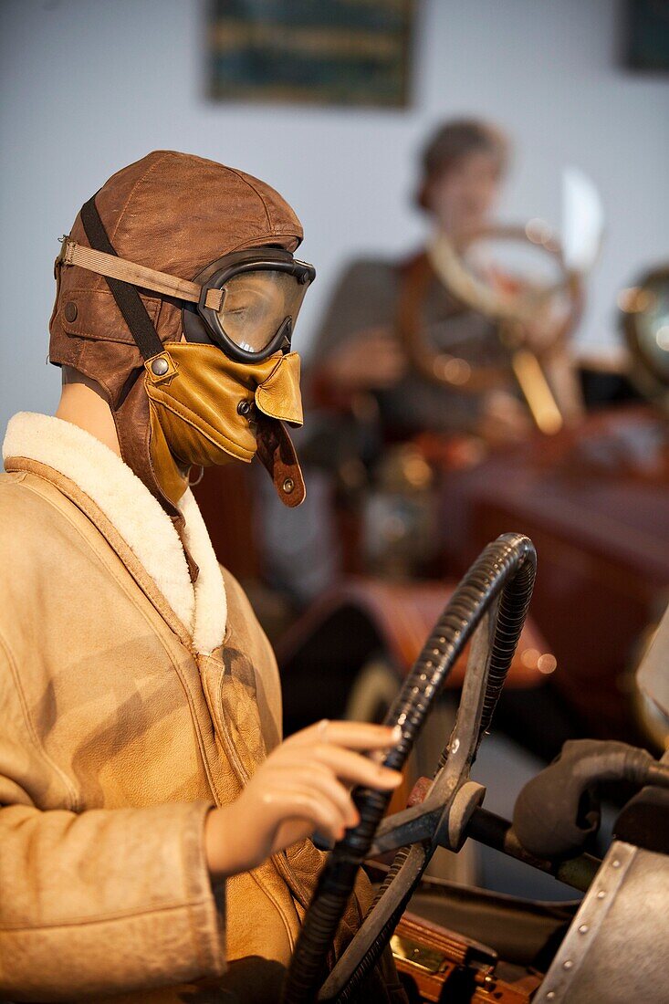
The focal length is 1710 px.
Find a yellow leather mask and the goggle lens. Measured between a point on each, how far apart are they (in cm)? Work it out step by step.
Yellow leather mask: pixel (223, 413), depth ≈ 128.2 cm
Goggle lens: pixel (259, 307), depth ≈ 128.6 cm
Offset in the image plane ≈ 8.5 cm
Depth offset = 128.6 - 128.2 = 0.4 cm
Distance = √(offset in the image plane² + depth offset²) = √(8.5² + 0.4²) = 8.5 cm
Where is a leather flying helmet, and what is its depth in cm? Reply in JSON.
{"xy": [188, 318], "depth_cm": 127.9}
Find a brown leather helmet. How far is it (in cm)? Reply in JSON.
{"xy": [167, 241], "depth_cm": 126.6}
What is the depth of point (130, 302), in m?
1.268
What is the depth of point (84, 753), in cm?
122.7
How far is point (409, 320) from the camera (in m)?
3.655
